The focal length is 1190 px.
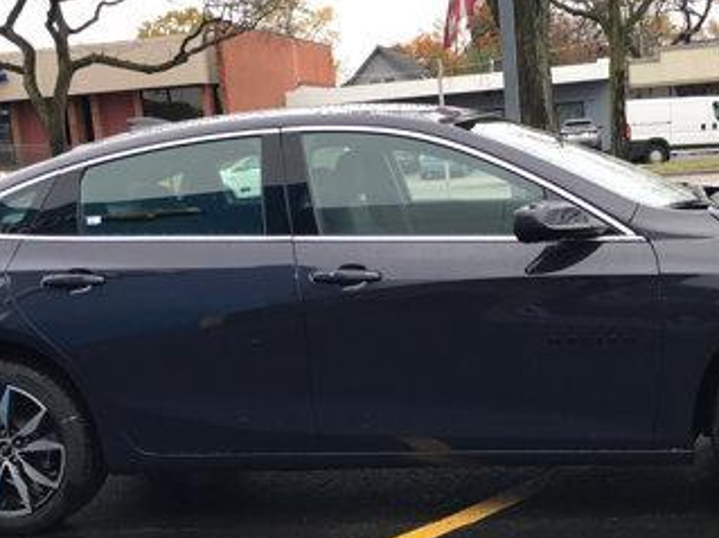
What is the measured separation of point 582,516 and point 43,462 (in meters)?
2.24

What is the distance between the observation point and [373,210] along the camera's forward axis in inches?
184

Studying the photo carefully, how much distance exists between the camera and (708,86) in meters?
56.0

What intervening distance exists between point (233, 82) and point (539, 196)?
153 ft

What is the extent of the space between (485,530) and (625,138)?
112 ft

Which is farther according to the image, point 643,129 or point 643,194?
point 643,129

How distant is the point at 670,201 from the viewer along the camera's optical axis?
466cm

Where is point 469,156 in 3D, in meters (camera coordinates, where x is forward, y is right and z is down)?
(4.58, 0.42, -0.43)

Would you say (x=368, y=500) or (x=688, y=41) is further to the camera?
(x=688, y=41)

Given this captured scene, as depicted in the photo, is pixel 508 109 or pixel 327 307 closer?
pixel 327 307

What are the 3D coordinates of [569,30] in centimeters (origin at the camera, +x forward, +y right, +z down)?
(7910, 1379, -1564)

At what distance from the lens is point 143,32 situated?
81162 millimetres

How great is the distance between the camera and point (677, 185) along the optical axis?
5.19m

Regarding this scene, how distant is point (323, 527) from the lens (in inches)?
192

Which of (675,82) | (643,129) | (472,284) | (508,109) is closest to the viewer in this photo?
(472,284)

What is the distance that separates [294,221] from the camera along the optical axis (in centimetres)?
469

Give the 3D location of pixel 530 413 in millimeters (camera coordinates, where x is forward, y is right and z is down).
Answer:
(4439, 645, 542)

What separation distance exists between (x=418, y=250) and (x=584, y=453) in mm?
994

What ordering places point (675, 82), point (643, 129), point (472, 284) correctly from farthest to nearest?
1. point (675, 82)
2. point (643, 129)
3. point (472, 284)

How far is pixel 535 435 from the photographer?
4452 millimetres

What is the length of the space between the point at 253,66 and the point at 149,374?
48281 mm

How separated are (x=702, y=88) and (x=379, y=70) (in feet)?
77.7

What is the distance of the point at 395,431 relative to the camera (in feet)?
15.0
